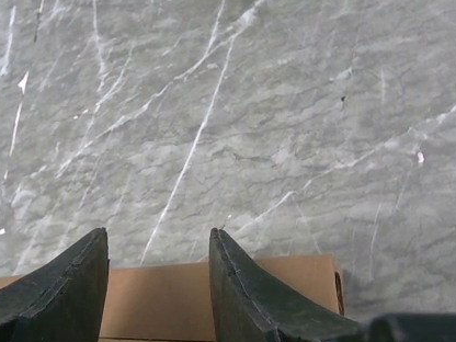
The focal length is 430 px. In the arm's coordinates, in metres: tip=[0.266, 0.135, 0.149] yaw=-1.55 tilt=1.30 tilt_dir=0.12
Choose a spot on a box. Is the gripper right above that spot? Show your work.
Box: pixel (158, 310)
Spot straight below the gripper: (250, 301)
Error right in the picture ≈ -0.008 m
Error up in the picture ≈ -0.020 m
Picture right, in the arm's axes = (cos(yaw), sin(yaw)) = (cos(-1.55), sin(-1.55)) = (0.021, -1.000)
Picture up, in the arm's axes = (-sin(yaw), cos(yaw)) = (1.000, 0.021)
Move = error right × picture right + error up × picture up = -0.008 × (0.021, -1.000) + (-0.020) × (1.000, 0.021) = (-0.020, 0.008) m
New position = tip + move = (0.266, 0.135) + (-0.020, 0.008) = (0.246, 0.143) m
Length of the move = √((-0.020)² + 0.008²) = 0.022 m
Lined up (within 0.02 m)? 0.022 ≥ 0.02, so no
